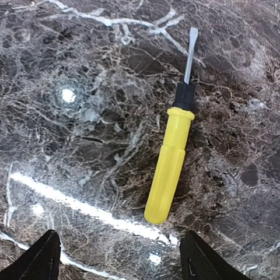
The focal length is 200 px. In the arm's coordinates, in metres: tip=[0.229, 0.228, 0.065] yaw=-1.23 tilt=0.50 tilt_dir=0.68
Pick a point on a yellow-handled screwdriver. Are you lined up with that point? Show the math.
Yellow-handled screwdriver: pixel (170, 163)
Where the gripper would land: (134, 209)
Error right in the image ≈ 0.025 m
Error up in the image ≈ 0.038 m
Image right, in the arm's axes = (cos(yaw), sin(yaw)) = (cos(-1.23), sin(-1.23)) = (0.334, -0.942)
Image up, in the arm's axes = (-sin(yaw), cos(yaw)) = (0.942, 0.334)
Move = error right × image right + error up × image up = 0.025 × (0.334, -0.942) + 0.038 × (0.942, 0.334) = (0.044, -0.011) m
Target = tip + move = (0.229, 0.228) + (0.044, -0.011) = (0.273, 0.217) m
Distance to move = √(0.044² + (-0.011)²) = 0.045 m
Lined up (within 0.02 m)? 0.045 ≥ 0.02, so no
